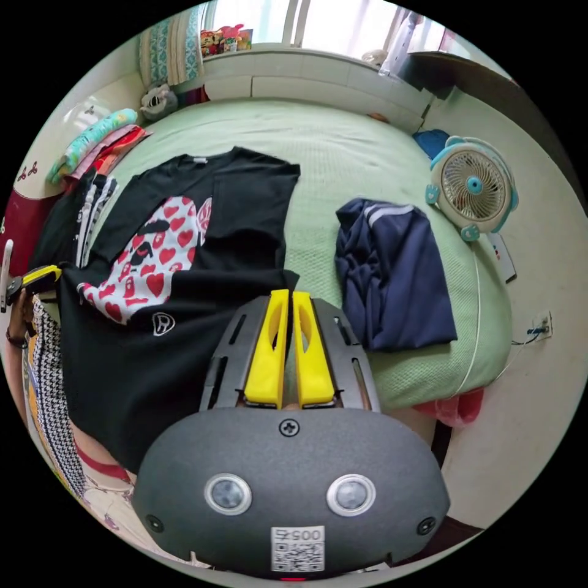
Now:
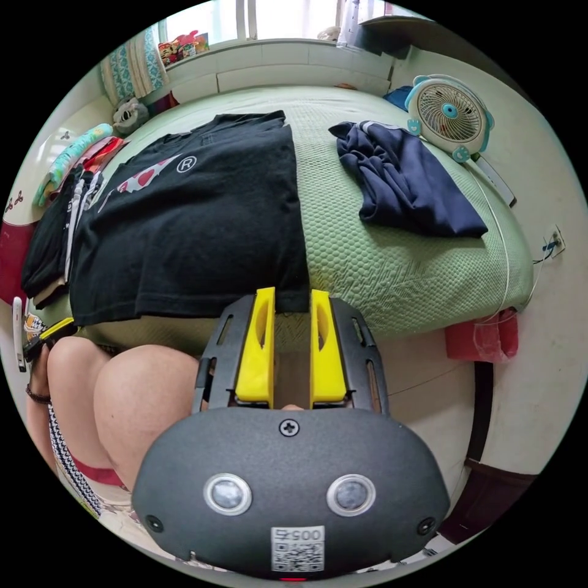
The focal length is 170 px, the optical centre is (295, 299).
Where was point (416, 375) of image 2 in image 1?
hidden
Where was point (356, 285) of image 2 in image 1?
hidden
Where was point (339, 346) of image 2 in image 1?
moved
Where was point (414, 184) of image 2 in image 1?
[387, 311]
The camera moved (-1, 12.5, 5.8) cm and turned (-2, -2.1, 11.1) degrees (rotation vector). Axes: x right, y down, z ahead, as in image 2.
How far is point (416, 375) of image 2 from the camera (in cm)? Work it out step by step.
In image 1: hidden, so can't triangulate
Depth by eye ~ 57.9 cm
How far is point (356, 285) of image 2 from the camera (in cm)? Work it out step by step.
In image 1: hidden, so can't triangulate
Depth by eye ~ 17.0 cm
